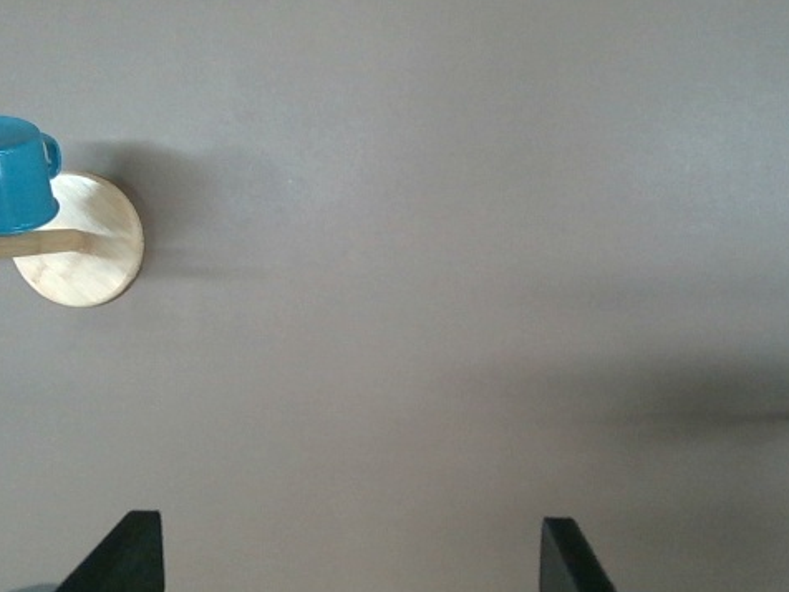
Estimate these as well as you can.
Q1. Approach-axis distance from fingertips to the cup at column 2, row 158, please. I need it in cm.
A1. That'd be 30.1 centimeters.

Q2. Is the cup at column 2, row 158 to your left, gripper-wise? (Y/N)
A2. Y

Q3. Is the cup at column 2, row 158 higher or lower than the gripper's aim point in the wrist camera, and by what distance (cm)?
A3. Approximately 14.4 centimeters up.

